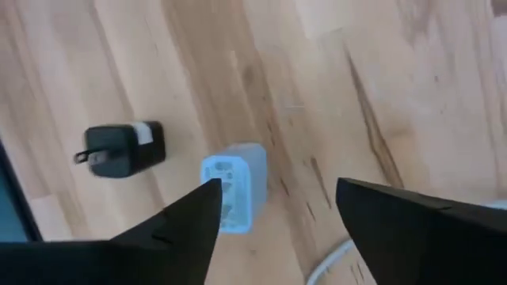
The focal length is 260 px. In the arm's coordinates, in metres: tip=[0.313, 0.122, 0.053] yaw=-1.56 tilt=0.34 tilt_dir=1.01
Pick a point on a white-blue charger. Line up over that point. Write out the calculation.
White-blue charger: at (236, 186)
Where the gripper would land: (297, 158)
Gap right in the picture ≈ -0.025 m
Gap up in the picture ≈ -0.006 m
Picture right, in the arm's axes = (cos(yaw), sin(yaw)) = (cos(-1.56), sin(-1.56)) = (0.011, -1.000)
Picture up, in the arm's axes = (-sin(yaw), cos(yaw)) = (1.000, 0.011)
Move = gap right × picture right + gap up × picture up = -0.025 × (0.011, -1.000) + (-0.006) × (1.000, 0.011) = (-0.006, 0.025) m
New position = tip + move = (0.313, 0.122) + (-0.006, 0.025) = (0.307, 0.147) m
Length of the move = √((-0.006)² + 0.025²) = 0.026 m
Lined up to begin with (within 0.02 m)? 0.026 ≥ 0.02, so no
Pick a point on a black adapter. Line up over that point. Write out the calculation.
Black adapter: at (123, 149)
Where the gripper would land: (297, 158)
Gap right in the picture ≈ -0.097 m
Gap up in the picture ≈ 0.008 m
Picture right, in the arm's axes = (cos(yaw), sin(yaw)) = (cos(-1.56), sin(-1.56)) = (0.011, -1.000)
Picture up, in the arm's axes = (-sin(yaw), cos(yaw)) = (1.000, 0.011)
Move = gap right × picture right + gap up × picture up = -0.097 × (0.011, -1.000) + 0.008 × (1.000, 0.011) = (0.007, 0.097) m
New position = tip + move = (0.313, 0.122) + (0.007, 0.097) = (0.320, 0.219) m
Length of the move = √(0.007² + 0.097²) = 0.097 m
Lined up to begin with (within 0.02 m)? 0.097 ≥ 0.02, so no
